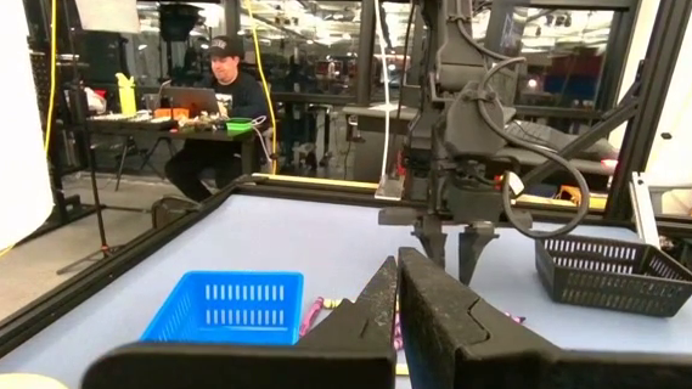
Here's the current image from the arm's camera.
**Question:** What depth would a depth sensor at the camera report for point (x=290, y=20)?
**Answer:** around 305.0 cm

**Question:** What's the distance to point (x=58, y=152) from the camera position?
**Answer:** around 261.3 cm

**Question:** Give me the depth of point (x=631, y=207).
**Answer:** around 70.3 cm

